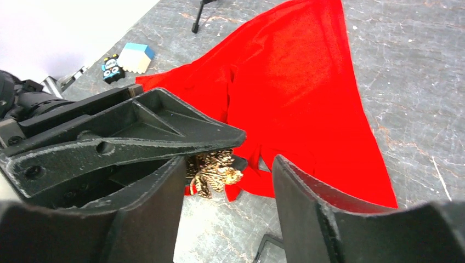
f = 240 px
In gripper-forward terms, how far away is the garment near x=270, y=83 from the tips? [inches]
~11.1 inches
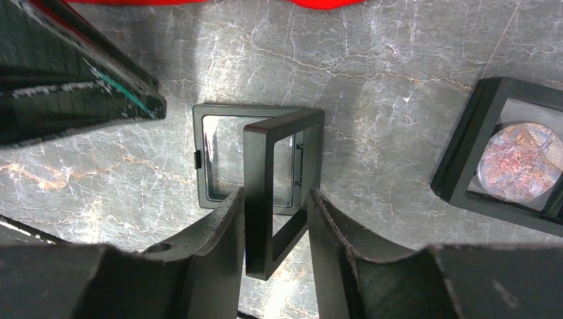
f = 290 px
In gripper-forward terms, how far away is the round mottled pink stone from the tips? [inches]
~0.5 inches
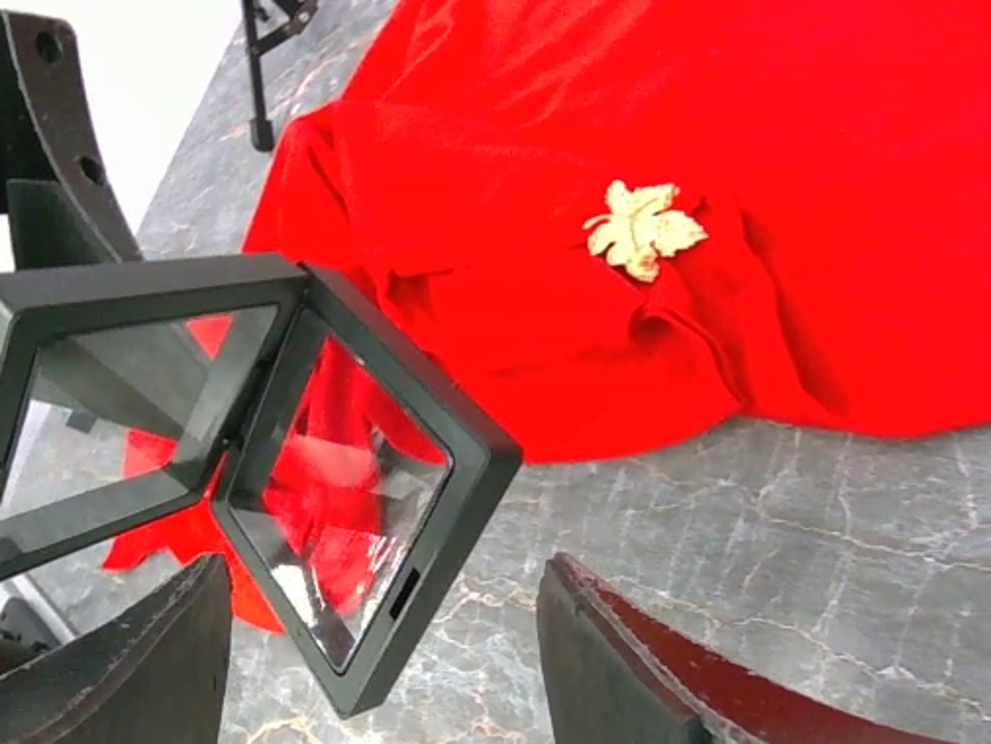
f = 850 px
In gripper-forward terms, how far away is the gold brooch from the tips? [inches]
~7.1 inches
